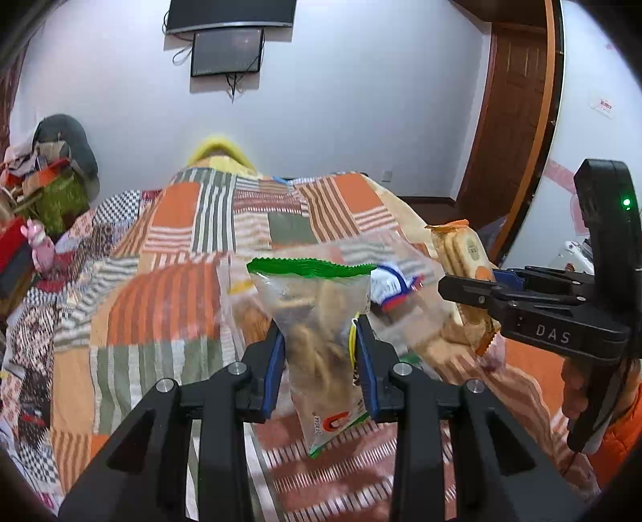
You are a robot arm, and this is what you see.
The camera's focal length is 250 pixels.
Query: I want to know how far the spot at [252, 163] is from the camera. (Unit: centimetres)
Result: 144.9 centimetres.
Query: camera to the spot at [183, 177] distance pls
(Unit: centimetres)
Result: 64.1 centimetres.
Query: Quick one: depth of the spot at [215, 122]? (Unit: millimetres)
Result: 1200 millimetres.
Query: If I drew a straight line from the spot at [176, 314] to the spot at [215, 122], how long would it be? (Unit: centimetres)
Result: 135.8 centimetres.
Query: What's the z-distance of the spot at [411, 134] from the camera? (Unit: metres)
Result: 1.671 metres.
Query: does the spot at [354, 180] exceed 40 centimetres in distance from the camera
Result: Yes.
